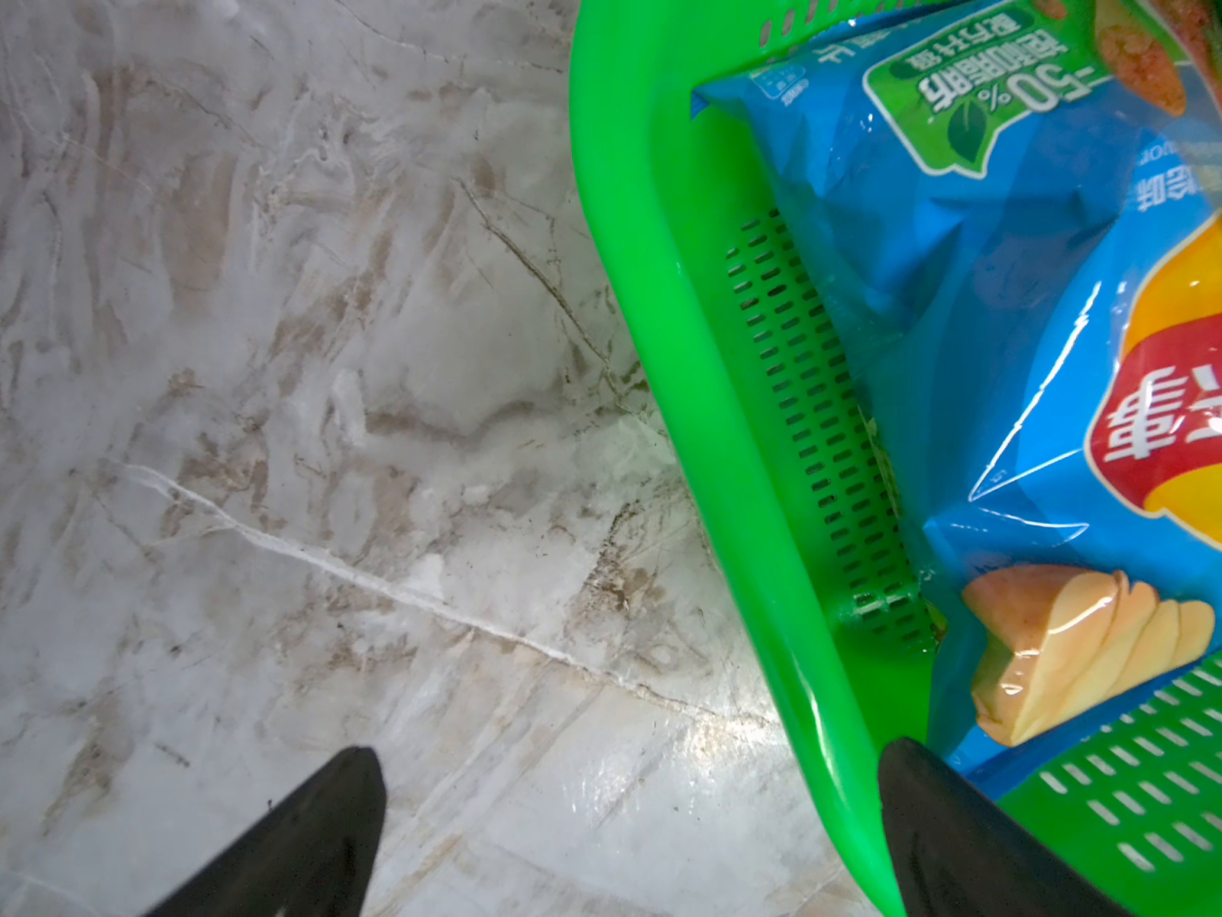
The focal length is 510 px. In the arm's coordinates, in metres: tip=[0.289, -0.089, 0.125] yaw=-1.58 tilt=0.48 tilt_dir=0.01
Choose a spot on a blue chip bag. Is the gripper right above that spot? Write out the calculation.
Blue chip bag: pixel (1012, 163)
Going straight down, the gripper lands at: (633, 608)
Gap right in the image: about 0.086 m
Gap up in the image: about 0.116 m
Image right, in the arm's axes = (cos(yaw), sin(yaw)) = (cos(-1.58), sin(-1.58)) = (-0.009, -1.000)
Image up, in the arm's axes = (-sin(yaw), cos(yaw)) = (1.000, -0.009)
Move = gap right * image right + gap up * image up = 0.086 * (-0.009, -1.000) + 0.116 * (1.000, -0.009) = (0.115, -0.087) m
Goal = tip + move = (0.289, -0.089) + (0.115, -0.087) = (0.404, -0.176) m
Distance to move = sqrt(0.115^2 + (-0.087)^2) = 0.144 m
Lined up (within 0.02 m)? 0.144 >= 0.02, so no
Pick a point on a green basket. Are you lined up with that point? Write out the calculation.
Green basket: pixel (1220, 788)
Going straight down, the gripper lands at: (633, 608)
Gap right in the image: about 0.158 m
Gap up in the image: about -0.029 m
Image right, in the arm's axes = (cos(yaw), sin(yaw)) = (cos(-1.58), sin(-1.58)) = (-0.009, -1.000)
Image up, in the arm's axes = (-sin(yaw), cos(yaw)) = (1.000, -0.009)
Move = gap right * image right + gap up * image up = 0.158 * (-0.009, -1.000) + (-0.029) * (1.000, -0.009) = (-0.030, -0.158) m
Goal = tip + move = (0.289, -0.089) + (-0.030, -0.158) = (0.259, -0.247) m
Distance to move = sqrt((-0.030)^2 + (-0.158)^2) = 0.161 m
Lined up (within 0.02 m)? 0.161 >= 0.02, so no
